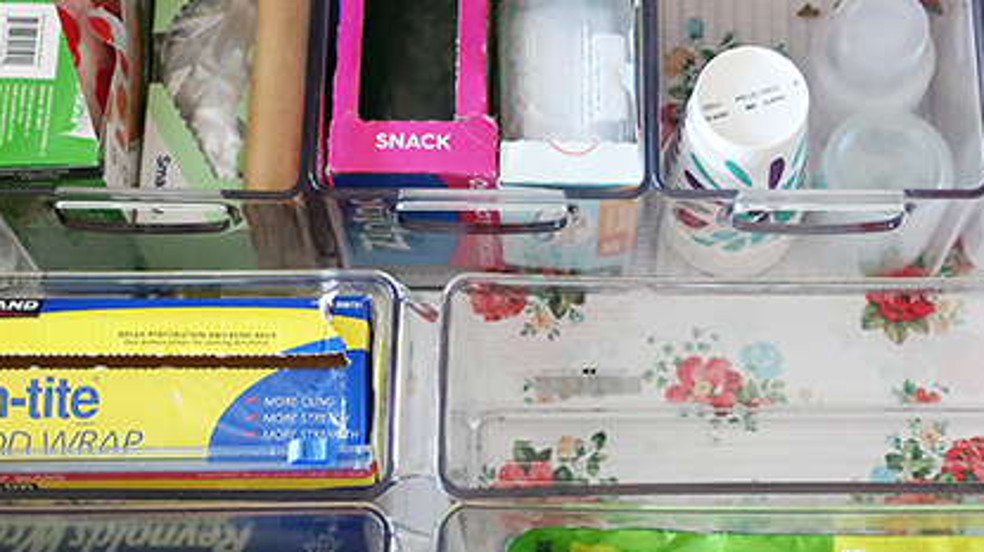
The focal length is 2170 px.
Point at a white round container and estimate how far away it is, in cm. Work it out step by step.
Pixel: (738, 157)
Opposite edges: (710, 273), (764, 48)
Apparent size = √((764 - 710)² + (273 - 48)²) = 231 px
Physical size ≈ 9.0 cm
Depth = focal length × physical size / apparent size = 2170 × 9.0 / 231 = 84.5 cm
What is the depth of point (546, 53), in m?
0.881
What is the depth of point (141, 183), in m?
0.866
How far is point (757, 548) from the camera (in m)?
0.817
